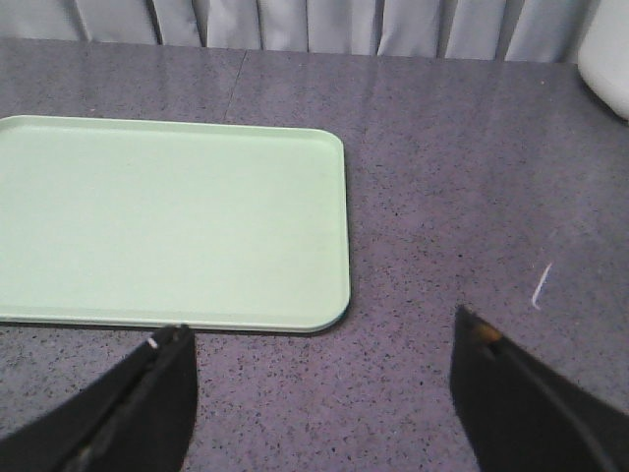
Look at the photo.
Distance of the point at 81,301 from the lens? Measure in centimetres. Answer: Approx. 35.8 centimetres.
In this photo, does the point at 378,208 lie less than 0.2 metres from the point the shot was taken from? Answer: No.
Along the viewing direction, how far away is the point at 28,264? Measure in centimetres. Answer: Approx. 38.3 centimetres.
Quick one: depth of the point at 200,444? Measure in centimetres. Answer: Approx. 28.7 centimetres.
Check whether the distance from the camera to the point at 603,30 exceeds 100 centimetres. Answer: No.
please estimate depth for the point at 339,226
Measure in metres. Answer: Approx. 0.427 metres.
